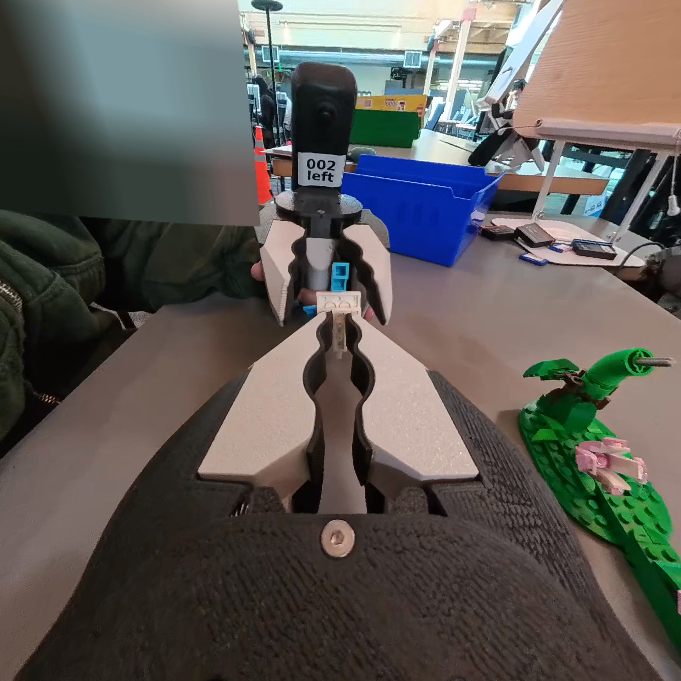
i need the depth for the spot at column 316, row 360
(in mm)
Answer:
102 mm
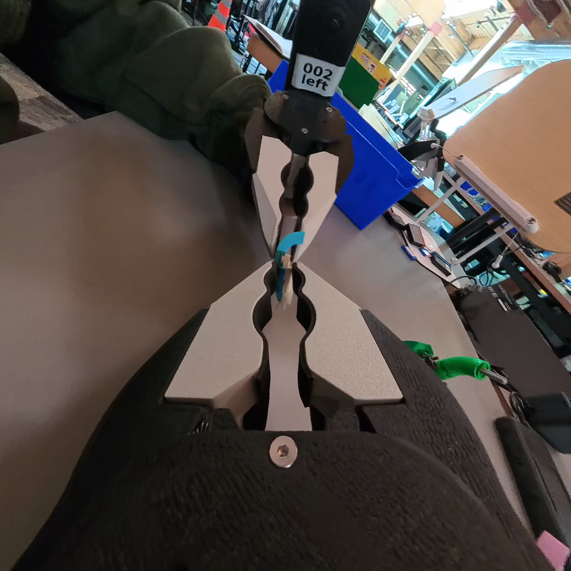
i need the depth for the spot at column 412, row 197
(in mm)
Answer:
727 mm
